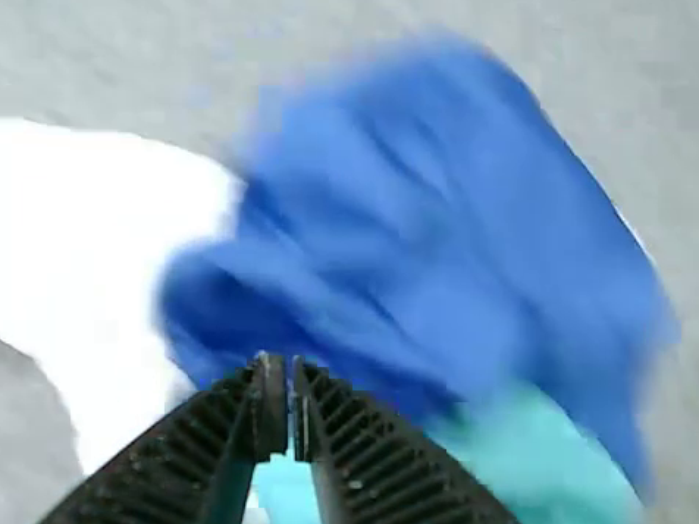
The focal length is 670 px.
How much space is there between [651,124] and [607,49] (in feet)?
0.142

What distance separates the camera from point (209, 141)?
31.3 cm

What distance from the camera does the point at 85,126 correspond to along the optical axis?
310mm

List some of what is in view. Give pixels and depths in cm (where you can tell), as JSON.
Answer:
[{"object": "white shirt", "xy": [49, 242], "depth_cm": 27.9}, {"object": "teal shirt", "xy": [542, 485]}, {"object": "blue shirt", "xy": [448, 231]}]

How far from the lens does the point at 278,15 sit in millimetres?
331

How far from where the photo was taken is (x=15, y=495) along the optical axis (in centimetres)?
27.5

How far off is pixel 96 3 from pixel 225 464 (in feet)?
0.963

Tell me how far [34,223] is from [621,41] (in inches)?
11.50

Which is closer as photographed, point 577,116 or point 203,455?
point 203,455

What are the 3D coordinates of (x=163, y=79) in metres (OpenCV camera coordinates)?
(-0.089, -0.087, 0.317)

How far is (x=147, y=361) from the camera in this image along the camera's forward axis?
0.275 metres

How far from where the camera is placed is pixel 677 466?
300mm

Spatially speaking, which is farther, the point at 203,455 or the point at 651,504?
the point at 651,504

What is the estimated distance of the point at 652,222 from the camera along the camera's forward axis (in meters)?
0.324

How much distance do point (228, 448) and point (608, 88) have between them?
298mm

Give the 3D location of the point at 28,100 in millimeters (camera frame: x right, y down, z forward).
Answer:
(-152, -76, 310)

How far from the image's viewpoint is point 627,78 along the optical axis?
33.9cm
